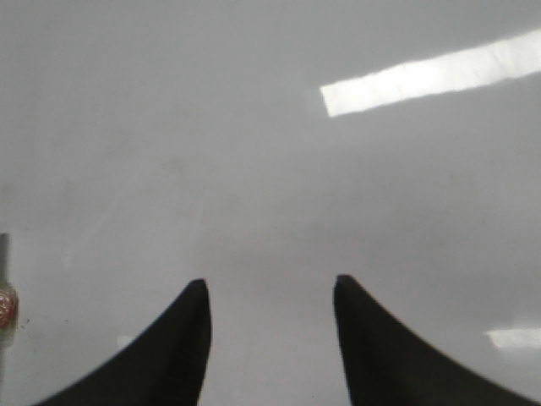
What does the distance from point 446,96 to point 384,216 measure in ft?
0.277

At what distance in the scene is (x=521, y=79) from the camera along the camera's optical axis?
0.248m

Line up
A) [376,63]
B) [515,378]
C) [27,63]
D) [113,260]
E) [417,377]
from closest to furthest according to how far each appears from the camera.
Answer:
[417,377], [515,378], [376,63], [113,260], [27,63]

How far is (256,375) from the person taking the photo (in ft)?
0.916

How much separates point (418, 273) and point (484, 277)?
3.6 cm

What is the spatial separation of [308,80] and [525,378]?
222 millimetres

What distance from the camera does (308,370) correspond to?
0.268 meters

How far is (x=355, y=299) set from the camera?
98 millimetres

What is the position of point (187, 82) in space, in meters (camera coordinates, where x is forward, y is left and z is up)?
(0.323, 0.068, 0.087)

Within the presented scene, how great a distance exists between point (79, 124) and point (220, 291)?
0.189 meters

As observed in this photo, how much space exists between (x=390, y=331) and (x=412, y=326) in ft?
0.610

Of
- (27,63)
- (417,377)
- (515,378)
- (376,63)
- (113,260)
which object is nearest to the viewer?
(417,377)

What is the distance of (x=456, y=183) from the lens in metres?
0.253

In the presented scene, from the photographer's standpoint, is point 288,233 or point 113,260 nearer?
point 288,233

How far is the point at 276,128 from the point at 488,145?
13.5 cm

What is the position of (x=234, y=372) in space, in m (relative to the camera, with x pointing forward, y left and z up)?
(0.284, 0.027, -0.122)

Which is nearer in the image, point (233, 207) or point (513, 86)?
point (513, 86)

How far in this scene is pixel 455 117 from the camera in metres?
0.258

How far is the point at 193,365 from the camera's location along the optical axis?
0.091 m

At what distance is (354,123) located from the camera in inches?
10.91

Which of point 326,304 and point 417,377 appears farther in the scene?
point 326,304

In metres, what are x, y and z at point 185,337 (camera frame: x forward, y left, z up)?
(0.084, 0.018, -0.029)

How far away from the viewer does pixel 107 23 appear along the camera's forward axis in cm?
35.2
